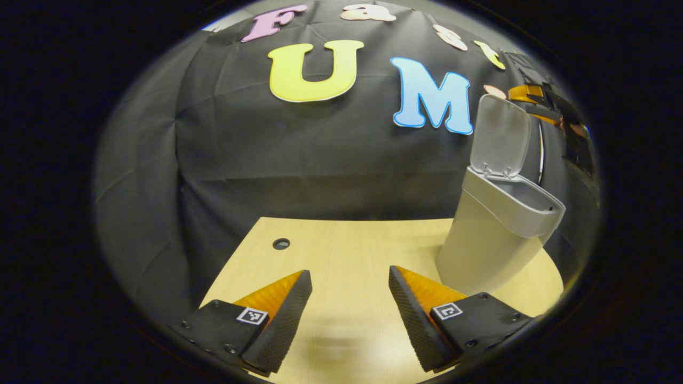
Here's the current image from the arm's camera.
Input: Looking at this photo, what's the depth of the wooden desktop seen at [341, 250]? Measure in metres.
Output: 0.486 metres.
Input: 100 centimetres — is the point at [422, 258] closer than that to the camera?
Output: Yes.
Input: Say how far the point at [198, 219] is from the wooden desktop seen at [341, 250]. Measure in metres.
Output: 0.912 metres.
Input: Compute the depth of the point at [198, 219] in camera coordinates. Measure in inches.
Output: 29.6 inches.
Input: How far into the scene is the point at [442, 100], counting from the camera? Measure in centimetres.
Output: 46.5 centimetres.
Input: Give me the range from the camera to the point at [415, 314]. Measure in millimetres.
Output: 70 millimetres.
